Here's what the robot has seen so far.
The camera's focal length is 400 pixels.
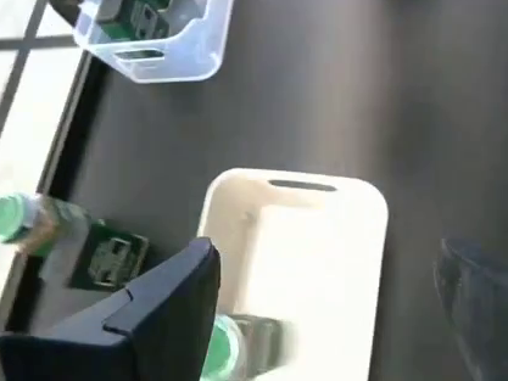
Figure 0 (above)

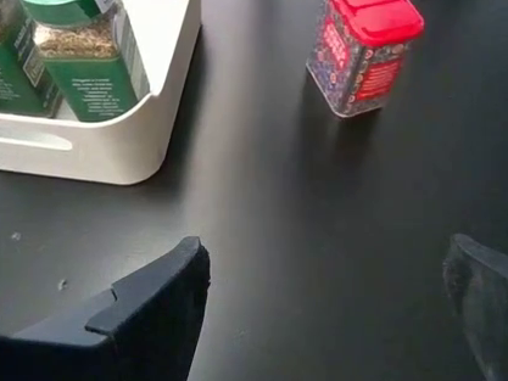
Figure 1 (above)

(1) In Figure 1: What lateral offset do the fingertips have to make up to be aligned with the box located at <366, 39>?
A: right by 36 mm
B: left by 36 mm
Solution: A
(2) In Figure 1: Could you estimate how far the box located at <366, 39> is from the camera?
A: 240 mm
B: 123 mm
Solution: A
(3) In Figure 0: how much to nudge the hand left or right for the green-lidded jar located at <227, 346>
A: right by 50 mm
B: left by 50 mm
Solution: B
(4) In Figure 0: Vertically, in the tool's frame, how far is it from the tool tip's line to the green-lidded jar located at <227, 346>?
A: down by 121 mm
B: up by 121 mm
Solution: A
